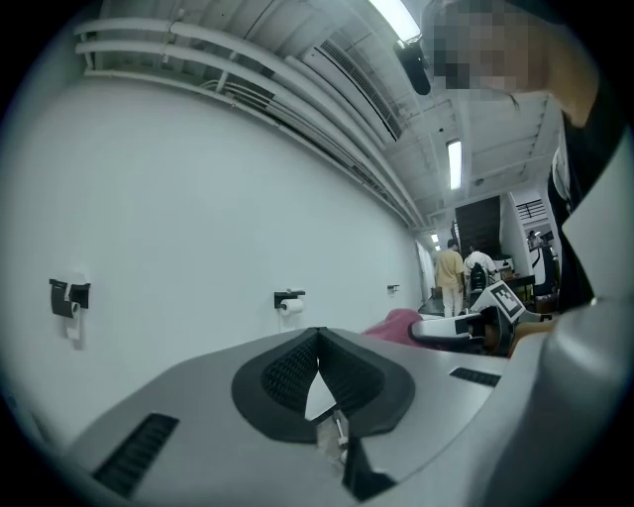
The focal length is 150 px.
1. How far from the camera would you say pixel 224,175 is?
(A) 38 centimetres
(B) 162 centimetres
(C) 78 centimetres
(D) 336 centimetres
C
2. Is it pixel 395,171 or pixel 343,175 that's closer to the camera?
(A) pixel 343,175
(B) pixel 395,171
A
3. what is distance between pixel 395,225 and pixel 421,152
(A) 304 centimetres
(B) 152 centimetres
B
